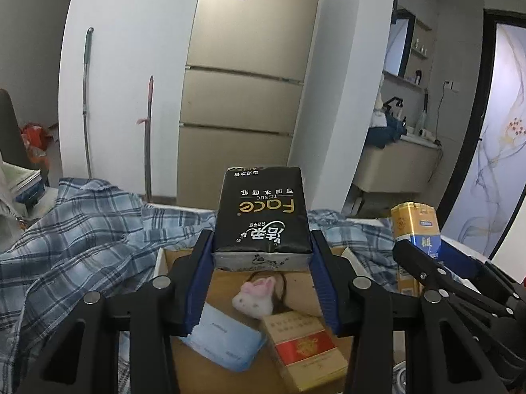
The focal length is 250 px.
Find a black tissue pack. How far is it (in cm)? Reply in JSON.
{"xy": [262, 218], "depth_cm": 11.5}
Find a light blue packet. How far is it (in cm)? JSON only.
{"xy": [222, 340], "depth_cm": 17.2}
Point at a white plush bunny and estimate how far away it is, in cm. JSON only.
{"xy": [256, 296], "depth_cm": 22.5}
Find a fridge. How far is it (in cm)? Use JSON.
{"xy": [254, 63], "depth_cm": 95.4}
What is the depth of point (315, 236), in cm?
10.7
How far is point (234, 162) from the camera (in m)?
1.119
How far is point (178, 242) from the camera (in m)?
0.302
